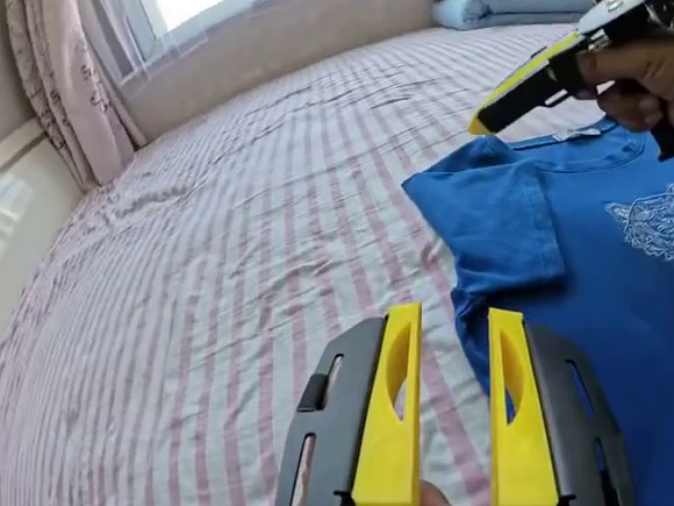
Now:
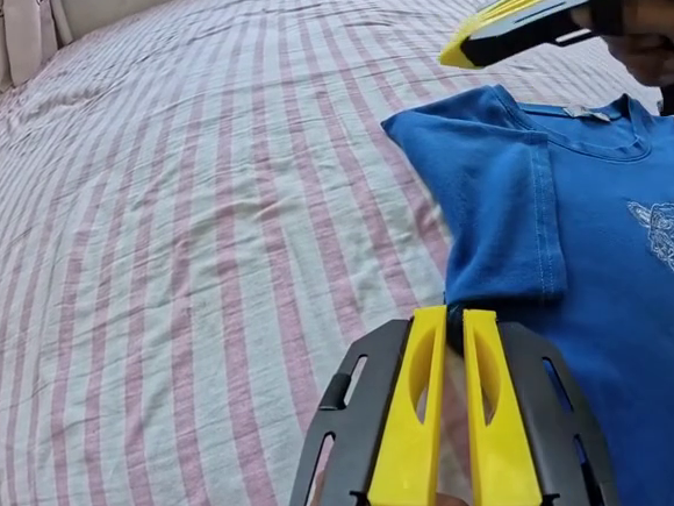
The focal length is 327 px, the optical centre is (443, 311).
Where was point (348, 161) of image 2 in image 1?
[375, 223]
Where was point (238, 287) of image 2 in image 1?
[303, 321]
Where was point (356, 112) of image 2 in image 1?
[382, 183]
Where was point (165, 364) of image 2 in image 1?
[254, 373]
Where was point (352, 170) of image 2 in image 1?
[378, 229]
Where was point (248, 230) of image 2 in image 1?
[308, 284]
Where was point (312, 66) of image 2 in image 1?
[348, 151]
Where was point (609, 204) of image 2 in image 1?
[586, 210]
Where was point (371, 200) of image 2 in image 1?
[390, 249]
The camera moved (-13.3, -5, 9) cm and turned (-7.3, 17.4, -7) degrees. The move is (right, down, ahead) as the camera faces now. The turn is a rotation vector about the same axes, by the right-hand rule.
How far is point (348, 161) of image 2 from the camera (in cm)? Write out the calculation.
In image 1: (375, 223)
Lens distortion: too large to triangulate
Depth ~ 40.1 cm
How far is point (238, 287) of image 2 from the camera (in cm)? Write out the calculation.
In image 1: (303, 321)
Lens distortion: too large to triangulate
Depth ~ 29.3 cm
